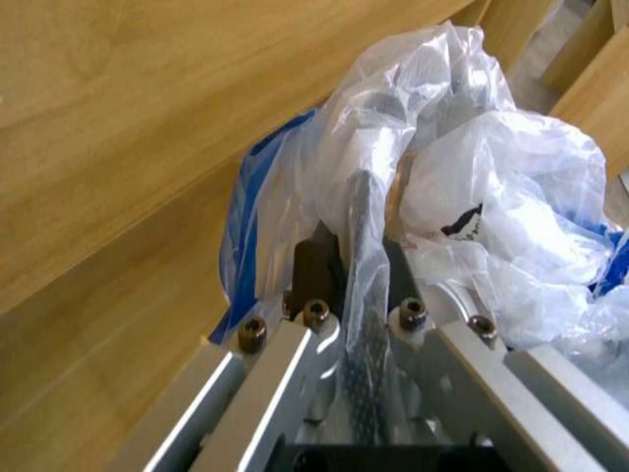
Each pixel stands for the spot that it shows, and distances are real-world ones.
d(point x=73, y=411, point x=377, y=79): 0.387 m
d(point x=309, y=61, point x=379, y=130): 0.068 m
d(point x=266, y=24, point x=511, y=172): 0.142 m
farther from lens, point x=266, y=24 or point x=511, y=172: Point x=511, y=172
